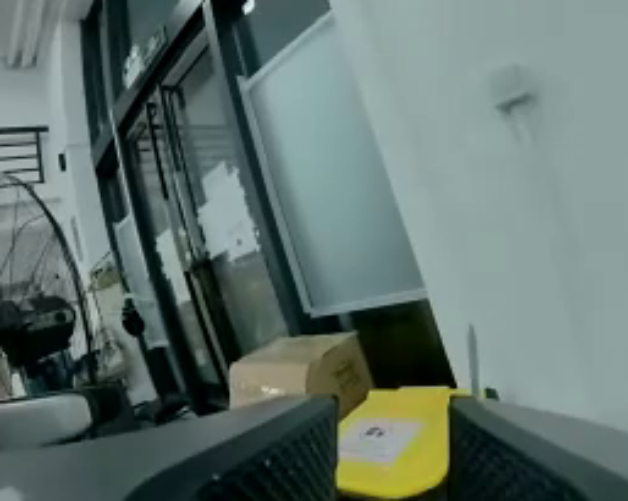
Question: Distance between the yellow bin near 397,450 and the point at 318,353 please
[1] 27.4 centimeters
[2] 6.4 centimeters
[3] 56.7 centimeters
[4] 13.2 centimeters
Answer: [3]

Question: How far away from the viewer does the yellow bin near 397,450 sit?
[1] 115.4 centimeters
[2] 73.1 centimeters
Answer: [2]

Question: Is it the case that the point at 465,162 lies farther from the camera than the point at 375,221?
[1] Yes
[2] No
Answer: [2]

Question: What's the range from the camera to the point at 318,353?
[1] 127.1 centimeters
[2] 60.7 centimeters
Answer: [1]

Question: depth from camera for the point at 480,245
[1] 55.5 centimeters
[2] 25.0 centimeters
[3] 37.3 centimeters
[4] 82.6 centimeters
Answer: [4]

